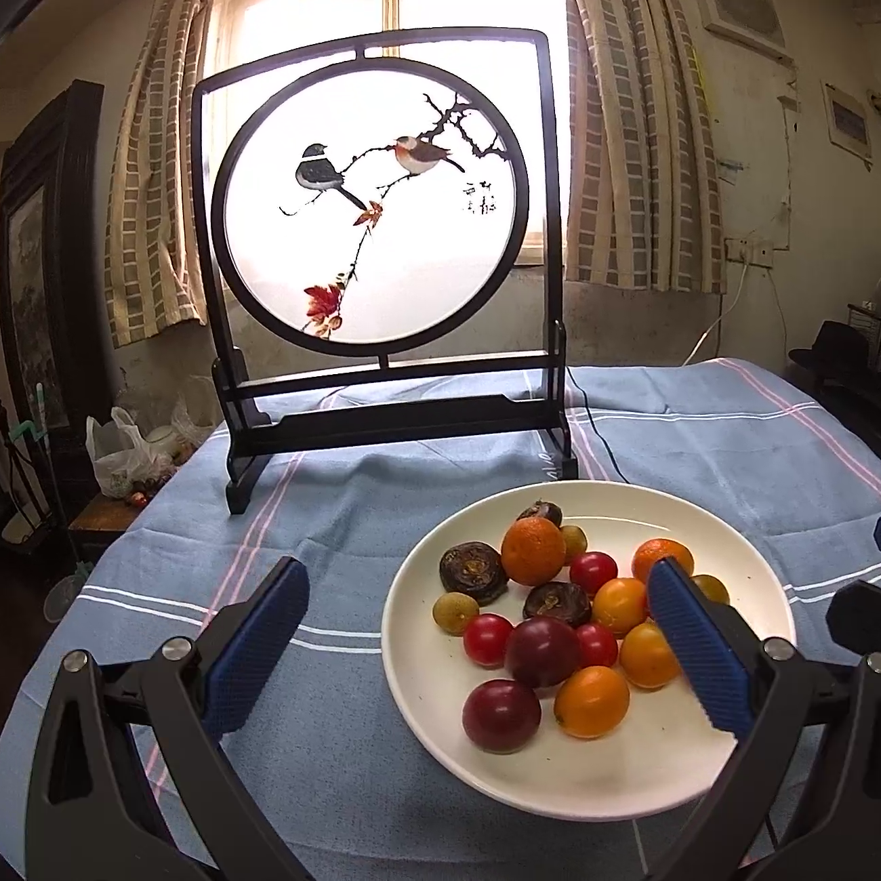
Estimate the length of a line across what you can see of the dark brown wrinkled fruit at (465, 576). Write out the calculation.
Actual span ≈ 4.0 cm
Opposite edges: (443, 585), (501, 564)
Apparent span = sqrt((501 - 443)^2 + (585 - 564)^2) = 62 px
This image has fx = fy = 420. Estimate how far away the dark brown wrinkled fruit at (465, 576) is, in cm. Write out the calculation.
Depth = focal length * actual span / apparent span = 420 * 4.0 / 62 = 27.1 cm
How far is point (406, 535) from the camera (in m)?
0.341
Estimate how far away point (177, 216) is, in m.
0.747
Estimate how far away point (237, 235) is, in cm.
30.5
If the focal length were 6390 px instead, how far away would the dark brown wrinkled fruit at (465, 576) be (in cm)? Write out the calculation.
Depth = focal length * actual span / apparent span = 6390 * 4.0 / 62 = 412.3 cm
